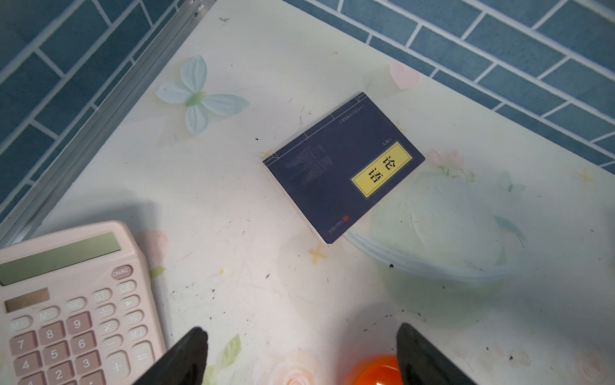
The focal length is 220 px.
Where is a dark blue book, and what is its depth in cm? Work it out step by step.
Pixel: (343, 167)
Edge pixels: (309, 128), (376, 203)
Span in pixels = √((376 - 309)² + (203 - 128)²) = 101 px
Real span ≈ 12.9 cm
Distance = focal length · real span / span in pixels = 220 · 12.9 / 101 = 28.1 cm
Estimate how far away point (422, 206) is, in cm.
29.4
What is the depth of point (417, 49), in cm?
34.5
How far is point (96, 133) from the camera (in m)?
0.281
